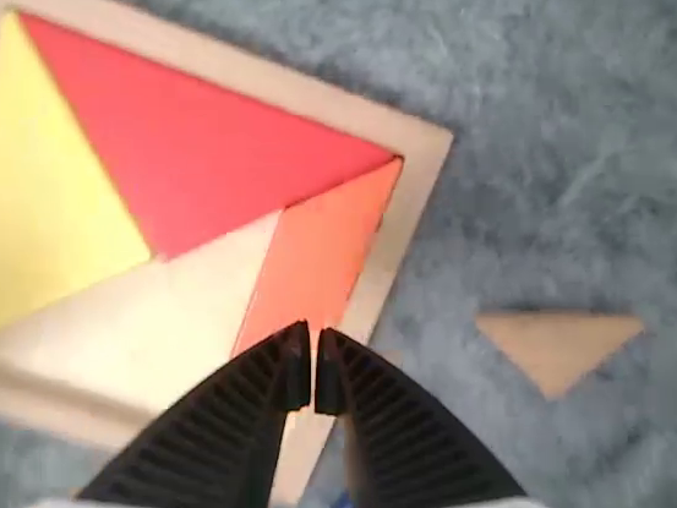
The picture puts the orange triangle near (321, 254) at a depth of six inches.
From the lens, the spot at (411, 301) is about six inches away.
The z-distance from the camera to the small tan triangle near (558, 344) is six inches.
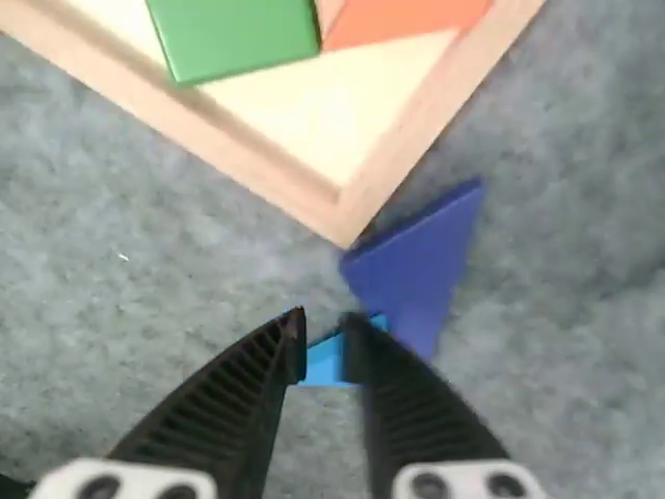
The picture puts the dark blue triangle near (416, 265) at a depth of five inches.
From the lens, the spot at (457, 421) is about three inches away.
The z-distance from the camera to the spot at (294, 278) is six inches.
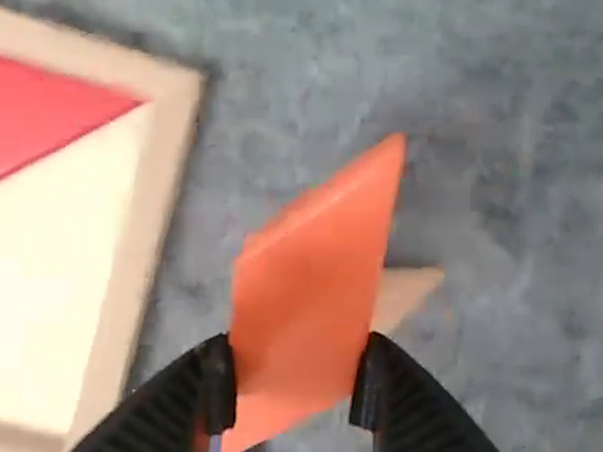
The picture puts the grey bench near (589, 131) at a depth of six inches.
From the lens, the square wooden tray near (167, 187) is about six inches away.
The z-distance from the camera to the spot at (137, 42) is six inches.
